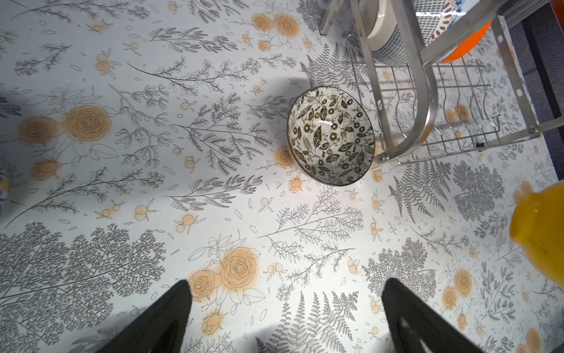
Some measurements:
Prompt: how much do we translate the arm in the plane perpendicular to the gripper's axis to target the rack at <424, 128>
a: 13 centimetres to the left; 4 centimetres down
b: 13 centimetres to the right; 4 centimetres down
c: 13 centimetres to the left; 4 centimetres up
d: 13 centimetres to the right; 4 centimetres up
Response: d

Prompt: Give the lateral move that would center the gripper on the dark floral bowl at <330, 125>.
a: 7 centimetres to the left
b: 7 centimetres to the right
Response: b

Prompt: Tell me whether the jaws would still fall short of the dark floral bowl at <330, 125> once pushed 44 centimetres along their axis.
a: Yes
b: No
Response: b

